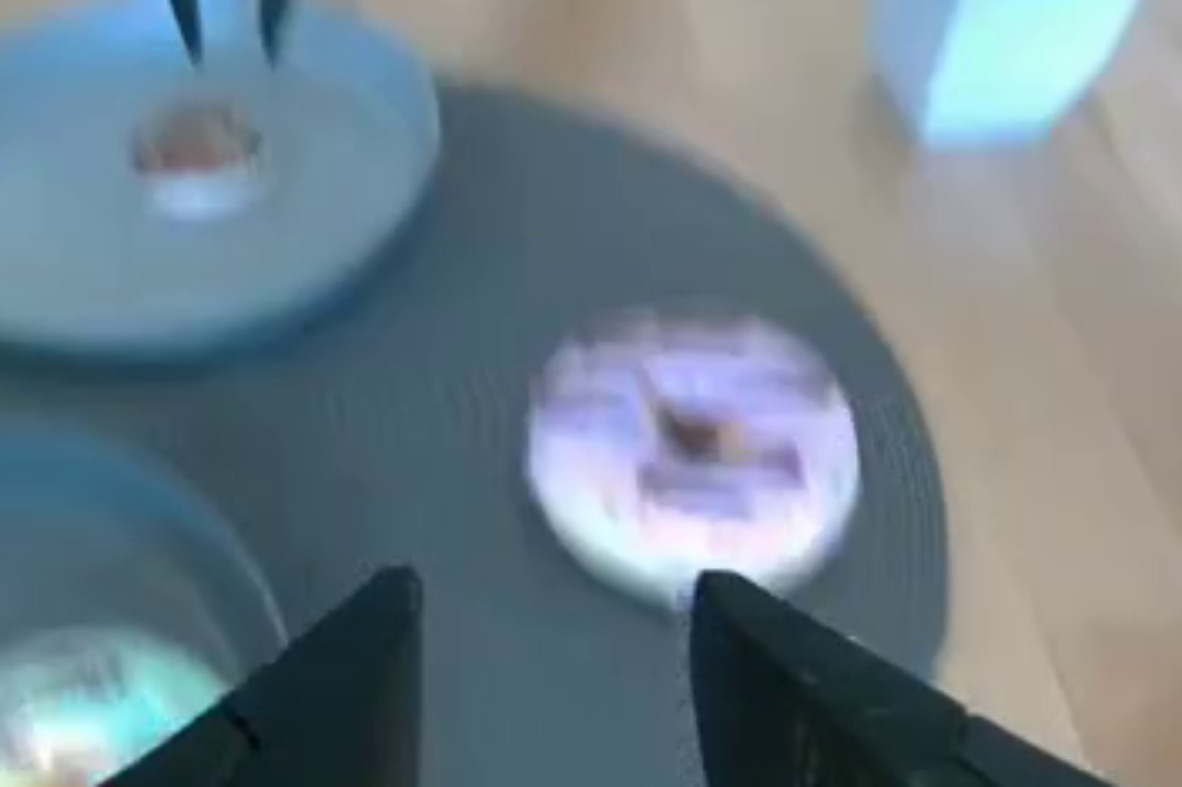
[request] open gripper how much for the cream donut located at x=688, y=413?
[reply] 3.1 inches.
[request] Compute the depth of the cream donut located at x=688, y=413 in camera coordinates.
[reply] 10.6 inches.
